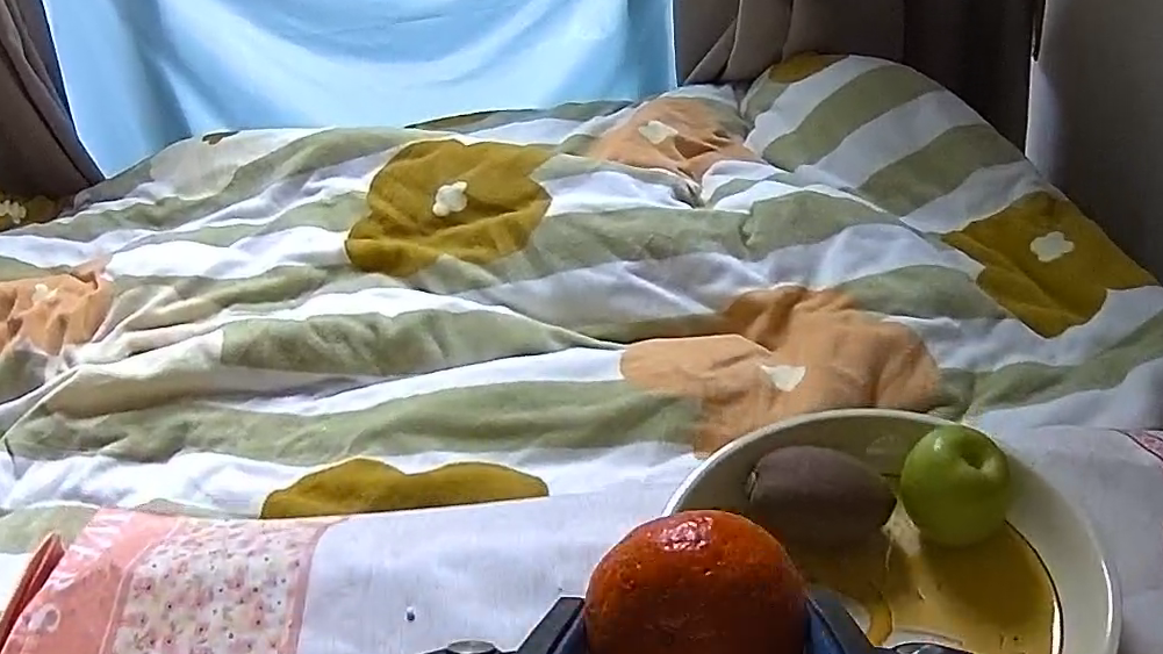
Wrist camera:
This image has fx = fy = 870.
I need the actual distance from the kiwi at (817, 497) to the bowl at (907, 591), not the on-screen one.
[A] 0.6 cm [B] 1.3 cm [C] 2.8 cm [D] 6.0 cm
[D] 6.0 cm
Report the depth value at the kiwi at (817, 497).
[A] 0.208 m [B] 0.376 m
[B] 0.376 m
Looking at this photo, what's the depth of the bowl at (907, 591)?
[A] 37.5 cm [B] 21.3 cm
[A] 37.5 cm
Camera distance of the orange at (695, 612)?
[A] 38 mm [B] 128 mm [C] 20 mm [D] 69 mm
[B] 128 mm
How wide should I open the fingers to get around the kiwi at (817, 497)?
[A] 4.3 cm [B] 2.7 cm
[A] 4.3 cm
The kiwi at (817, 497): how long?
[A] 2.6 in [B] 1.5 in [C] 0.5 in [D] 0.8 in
[A] 2.6 in
